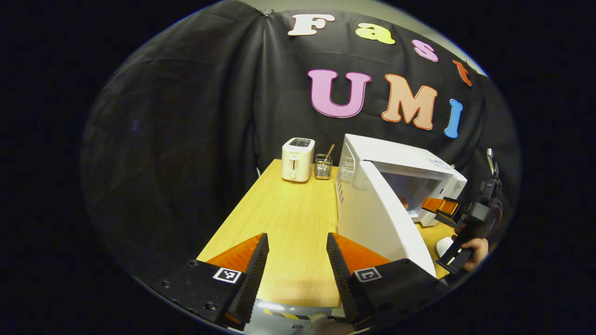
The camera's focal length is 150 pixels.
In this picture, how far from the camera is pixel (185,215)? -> 41.3 centimetres.
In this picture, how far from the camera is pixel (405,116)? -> 57.4 centimetres.
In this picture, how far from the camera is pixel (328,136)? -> 75.6 centimetres.
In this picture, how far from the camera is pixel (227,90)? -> 53.1 centimetres.
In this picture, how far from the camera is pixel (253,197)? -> 49.5 centimetres.
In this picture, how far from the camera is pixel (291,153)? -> 56.3 centimetres.
